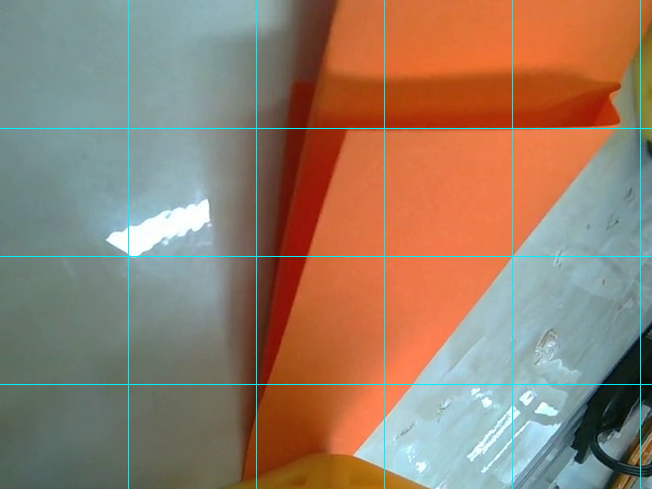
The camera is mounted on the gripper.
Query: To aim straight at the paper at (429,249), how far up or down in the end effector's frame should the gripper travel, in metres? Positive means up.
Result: +0.046
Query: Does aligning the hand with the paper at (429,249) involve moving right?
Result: Yes
